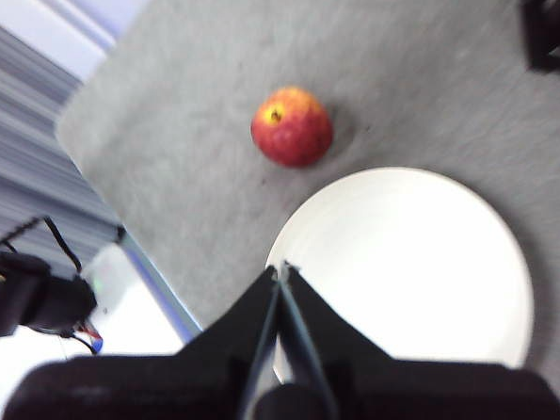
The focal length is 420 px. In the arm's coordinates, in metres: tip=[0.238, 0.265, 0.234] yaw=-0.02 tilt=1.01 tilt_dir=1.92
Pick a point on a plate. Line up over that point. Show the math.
Plate: at (406, 252)
Going straight down, the gripper lands at: (435, 372)
Error right in the image: about -0.007 m
Error up in the image: about 0.089 m
Image right, in the arm's axes = (cos(yaw), sin(yaw)) = (cos(-0.02), sin(-0.02)) = (1.000, -0.020)
Image up, in the arm's axes = (-sin(yaw), cos(yaw)) = (0.020, 1.000)
Move = error right * image right + error up * image up = -0.007 * (1.000, -0.020) + 0.089 * (0.020, 1.000) = (-0.005, 0.089) m
New position = tip + move = (0.238, 0.265) + (-0.005, 0.089) = (0.233, 0.354) m
Distance to move = sqrt((-0.005)^2 + 0.089^2) = 0.089 m
Lined up before moving (within 0.02 m)? 0.089 >= 0.02, so no
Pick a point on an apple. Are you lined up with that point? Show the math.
Apple: at (291, 127)
Going straight down, the gripper lands at: (435, 372)
Error right in the image: about -0.077 m
Error up in the image: about 0.198 m
Image right, in the arm's axes = (cos(yaw), sin(yaw)) = (cos(-0.02), sin(-0.02)) = (1.000, -0.020)
Image up, in the arm's axes = (-sin(yaw), cos(yaw)) = (0.020, 1.000)
Move = error right * image right + error up * image up = -0.077 * (1.000, -0.020) + 0.198 * (0.020, 1.000) = (-0.073, 0.200) m
New position = tip + move = (0.238, 0.265) + (-0.073, 0.200) = (0.165, 0.465) m
Distance to move = sqrt((-0.073)^2 + 0.200^2) = 0.213 m
Lined up (within 0.02 m)? 0.213 >= 0.02, so no
